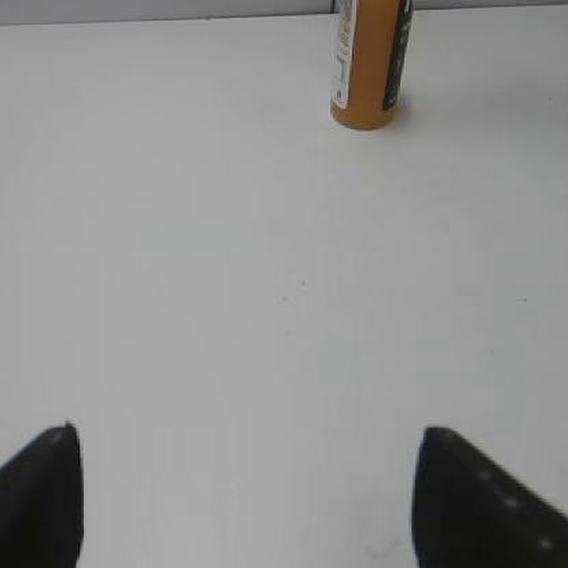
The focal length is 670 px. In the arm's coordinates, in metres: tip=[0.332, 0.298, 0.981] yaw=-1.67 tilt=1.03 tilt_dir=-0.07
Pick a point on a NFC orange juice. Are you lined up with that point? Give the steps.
NFC orange juice: pixel (373, 55)
Going straight down, the gripper lands: below the picture
Error right in the picture: about 0.088 m
Error up in the picture: about 0.387 m
Picture right, in the arm's axes = (cos(yaw), sin(yaw)) = (cos(-1.67), sin(-1.67)) = (-0.099, -0.995)
Picture up, in the arm's axes = (-sin(yaw), cos(yaw)) = (0.995, -0.099)
Move = error right * picture right + error up * picture up = 0.088 * (-0.099, -0.995) + 0.387 * (0.995, -0.099) = (0.376, -0.126) m
Goal = tip + move = (0.332, 0.298) + (0.376, -0.126) = (0.708, 0.172) m
Length of the move = sqrt(0.376^2 + (-0.126)^2) = 0.397 m
Lined up (within 0.02 m)? 0.397 >= 0.02, so no
